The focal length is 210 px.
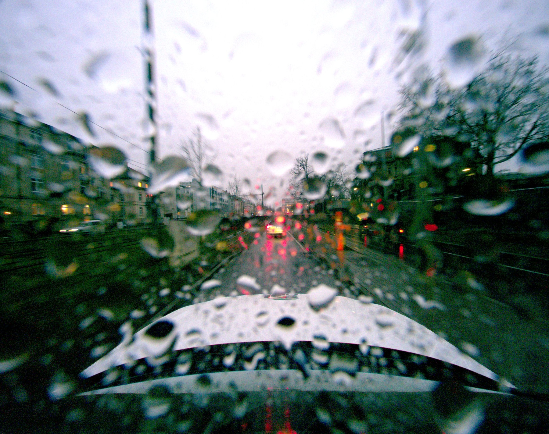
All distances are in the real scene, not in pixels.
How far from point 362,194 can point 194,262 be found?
51.3 m

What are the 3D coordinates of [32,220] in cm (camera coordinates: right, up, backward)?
(-3725, -66, -3111)

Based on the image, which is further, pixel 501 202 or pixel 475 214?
pixel 475 214

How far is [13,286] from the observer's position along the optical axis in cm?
491

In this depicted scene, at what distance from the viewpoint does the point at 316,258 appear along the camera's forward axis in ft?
25.1

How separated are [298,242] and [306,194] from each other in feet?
190

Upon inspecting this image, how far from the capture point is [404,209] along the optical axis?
18.4m

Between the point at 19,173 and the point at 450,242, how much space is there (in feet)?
165

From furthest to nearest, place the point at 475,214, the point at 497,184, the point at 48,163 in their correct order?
the point at 48,163
the point at 497,184
the point at 475,214

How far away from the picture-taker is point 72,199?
116 feet

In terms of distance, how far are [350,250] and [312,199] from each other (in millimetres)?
61385

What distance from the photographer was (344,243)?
8.89 meters

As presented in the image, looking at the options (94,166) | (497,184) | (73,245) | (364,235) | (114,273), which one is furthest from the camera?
(94,166)

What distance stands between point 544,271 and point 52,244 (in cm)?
2372

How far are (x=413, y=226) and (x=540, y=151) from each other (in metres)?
50.3

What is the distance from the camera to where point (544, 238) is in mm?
8334

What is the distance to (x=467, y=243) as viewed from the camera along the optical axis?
29.8ft

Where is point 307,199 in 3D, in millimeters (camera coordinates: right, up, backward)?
(9710, 5390, -67756)

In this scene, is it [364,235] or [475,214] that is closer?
[475,214]

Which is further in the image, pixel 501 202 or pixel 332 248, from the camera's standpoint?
pixel 501 202

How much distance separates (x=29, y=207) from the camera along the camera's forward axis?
30.9m

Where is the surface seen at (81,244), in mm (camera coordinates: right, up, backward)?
(-12318, -1785, -12836)

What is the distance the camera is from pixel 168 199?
2905 inches
